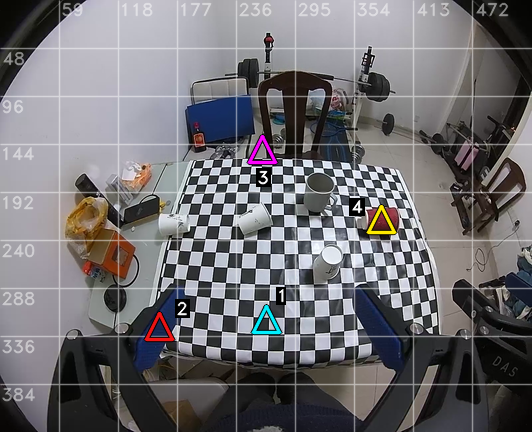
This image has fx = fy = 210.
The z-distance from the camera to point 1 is 45.8cm.
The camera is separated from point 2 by 7.9cm.
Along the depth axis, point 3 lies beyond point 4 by 118.6cm.
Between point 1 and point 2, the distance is 42.3cm.
